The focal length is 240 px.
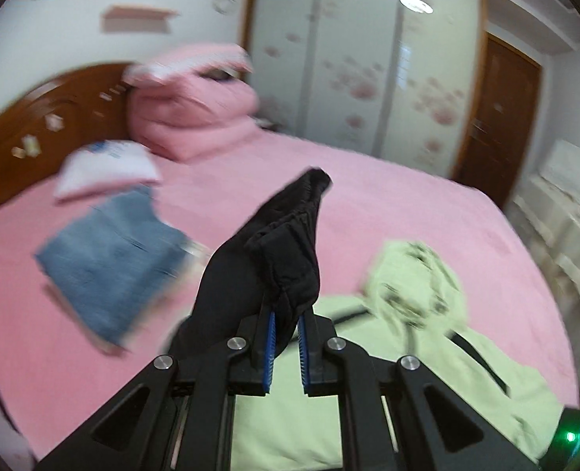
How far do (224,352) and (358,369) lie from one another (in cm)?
4.2

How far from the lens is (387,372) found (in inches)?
2.48

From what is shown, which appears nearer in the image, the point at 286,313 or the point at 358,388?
the point at 358,388

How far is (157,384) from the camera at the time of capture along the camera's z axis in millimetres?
52

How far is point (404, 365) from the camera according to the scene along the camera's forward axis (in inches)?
2.41

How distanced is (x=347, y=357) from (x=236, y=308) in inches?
2.38

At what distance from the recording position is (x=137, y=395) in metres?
0.048

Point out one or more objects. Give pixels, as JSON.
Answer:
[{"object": "pink bed", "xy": [392, 203]}, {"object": "folded jeans", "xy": [109, 258]}, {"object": "pink quilt", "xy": [192, 108]}, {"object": "wooden headboard", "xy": [38, 120]}]

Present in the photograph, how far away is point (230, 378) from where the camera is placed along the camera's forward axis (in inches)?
2.44

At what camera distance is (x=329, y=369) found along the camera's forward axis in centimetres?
6.7

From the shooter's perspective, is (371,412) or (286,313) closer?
(371,412)

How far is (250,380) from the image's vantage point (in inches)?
2.46

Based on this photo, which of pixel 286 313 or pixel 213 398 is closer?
pixel 213 398

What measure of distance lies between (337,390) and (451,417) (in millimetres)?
38

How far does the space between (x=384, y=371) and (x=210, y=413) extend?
0.174 ft

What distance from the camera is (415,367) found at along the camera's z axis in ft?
0.193

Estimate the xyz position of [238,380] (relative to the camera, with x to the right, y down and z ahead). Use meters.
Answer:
(-0.015, 0.043, 0.062)

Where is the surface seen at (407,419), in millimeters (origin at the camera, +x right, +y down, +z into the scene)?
(32, 50, 45)
